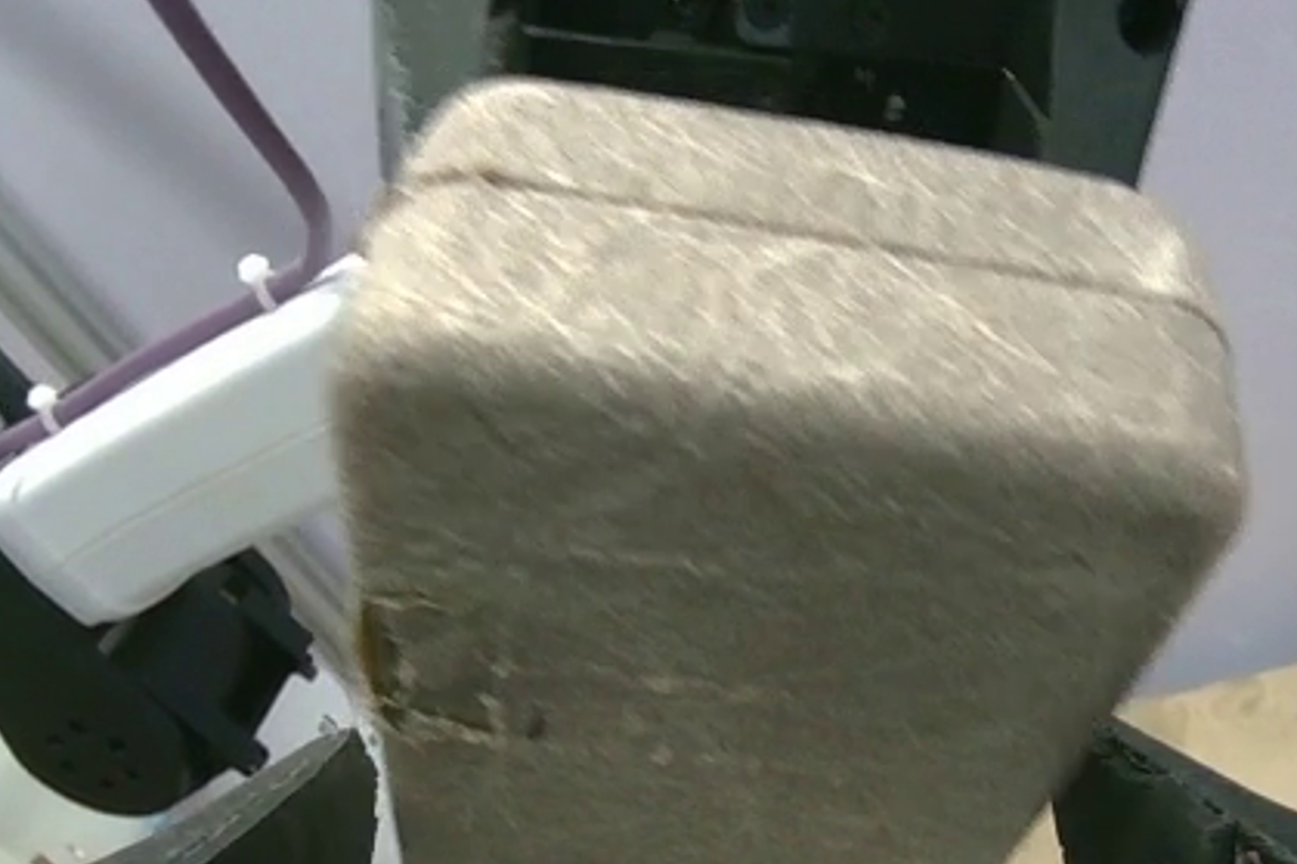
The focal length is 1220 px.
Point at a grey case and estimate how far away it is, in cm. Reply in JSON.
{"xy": [790, 459], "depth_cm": 8.1}
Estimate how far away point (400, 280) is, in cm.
7.9
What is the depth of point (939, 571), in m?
0.088
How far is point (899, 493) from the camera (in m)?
0.082
